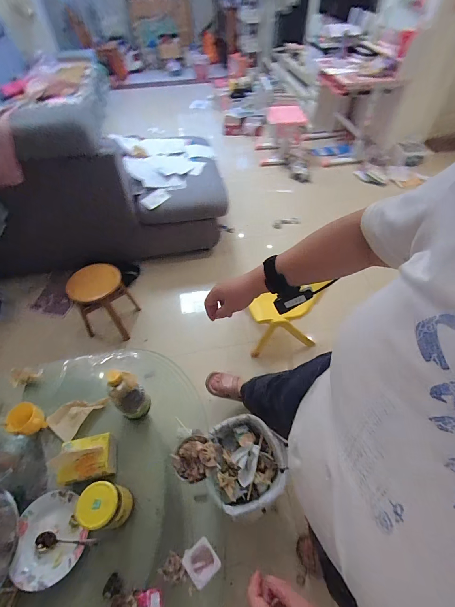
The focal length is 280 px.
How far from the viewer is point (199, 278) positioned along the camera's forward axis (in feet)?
6.057

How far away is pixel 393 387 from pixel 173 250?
167.5 centimetres

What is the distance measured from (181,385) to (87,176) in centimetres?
104.9

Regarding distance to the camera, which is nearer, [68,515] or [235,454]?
[68,515]

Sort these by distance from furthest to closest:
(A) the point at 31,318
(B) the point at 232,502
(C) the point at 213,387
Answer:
(A) the point at 31,318 → (C) the point at 213,387 → (B) the point at 232,502

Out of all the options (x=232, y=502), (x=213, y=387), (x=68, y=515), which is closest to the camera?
(x=68, y=515)

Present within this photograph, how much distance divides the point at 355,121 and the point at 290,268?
8.225 feet

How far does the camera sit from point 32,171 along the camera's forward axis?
47.48 inches

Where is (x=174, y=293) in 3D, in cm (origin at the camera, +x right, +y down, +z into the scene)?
(-32.5, -6.4, 171.7)

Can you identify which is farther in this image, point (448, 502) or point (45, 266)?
point (45, 266)

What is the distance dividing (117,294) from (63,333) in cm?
50.2

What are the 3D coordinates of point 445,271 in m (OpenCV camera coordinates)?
(0.154, -0.023, 0.199)

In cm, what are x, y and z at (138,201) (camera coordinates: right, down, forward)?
(-46.9, -53.6, 148.0)

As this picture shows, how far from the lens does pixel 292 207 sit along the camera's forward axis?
2324 millimetres

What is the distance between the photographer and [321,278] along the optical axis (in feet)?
1.504

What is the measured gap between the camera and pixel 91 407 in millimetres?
838

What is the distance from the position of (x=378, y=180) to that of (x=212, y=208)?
1.568 metres

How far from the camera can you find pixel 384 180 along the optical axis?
2345mm

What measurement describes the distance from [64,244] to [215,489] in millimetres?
1400

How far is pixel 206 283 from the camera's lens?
1867mm

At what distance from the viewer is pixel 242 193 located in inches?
89.64

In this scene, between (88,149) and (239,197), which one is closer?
(88,149)

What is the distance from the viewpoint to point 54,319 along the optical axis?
5.211ft
